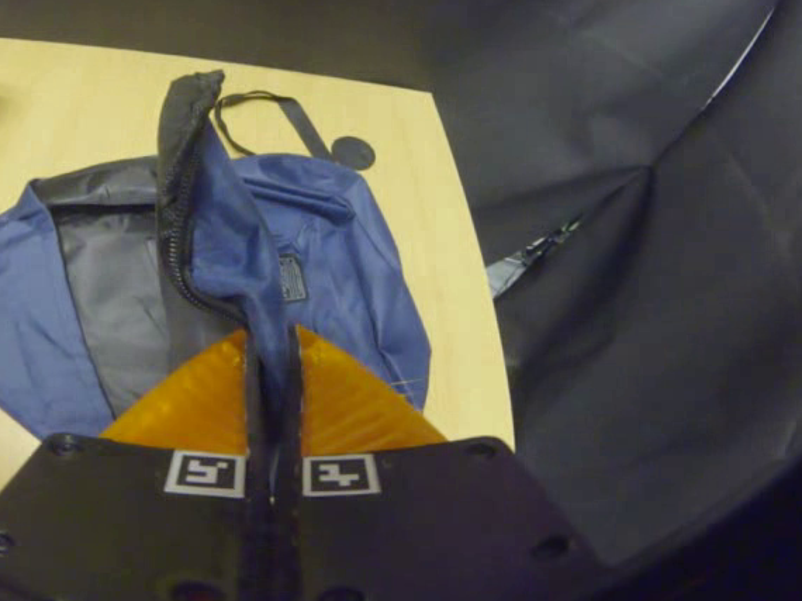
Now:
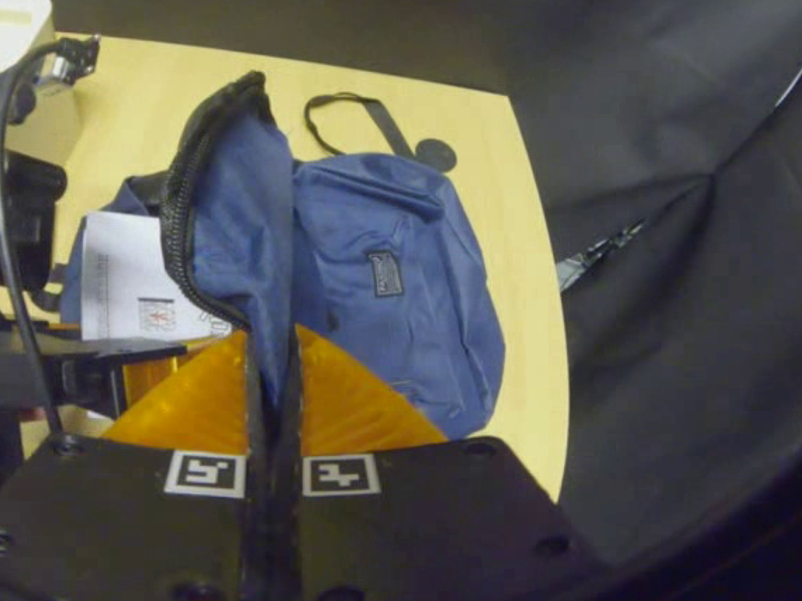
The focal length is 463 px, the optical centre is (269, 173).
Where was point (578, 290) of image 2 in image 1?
[520, 289]
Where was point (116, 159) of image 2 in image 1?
[22, 162]
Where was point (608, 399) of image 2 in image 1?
[560, 398]
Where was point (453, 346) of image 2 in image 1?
[369, 352]
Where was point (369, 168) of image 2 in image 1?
[267, 170]
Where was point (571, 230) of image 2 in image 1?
[501, 228]
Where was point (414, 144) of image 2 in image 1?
[330, 142]
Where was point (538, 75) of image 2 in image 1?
[459, 69]
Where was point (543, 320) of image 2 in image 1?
[474, 321]
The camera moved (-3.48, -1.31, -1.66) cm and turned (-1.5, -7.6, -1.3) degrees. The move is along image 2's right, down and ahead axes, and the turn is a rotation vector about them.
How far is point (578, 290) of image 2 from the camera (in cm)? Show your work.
In image 1: (520, 289)
Lens distortion: too large to triangulate
Depth by eye ≈ 89.5 cm
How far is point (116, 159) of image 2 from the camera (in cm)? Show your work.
In image 1: (22, 162)
Lens distortion: too large to triangulate
Depth by eye ≈ 51.6 cm
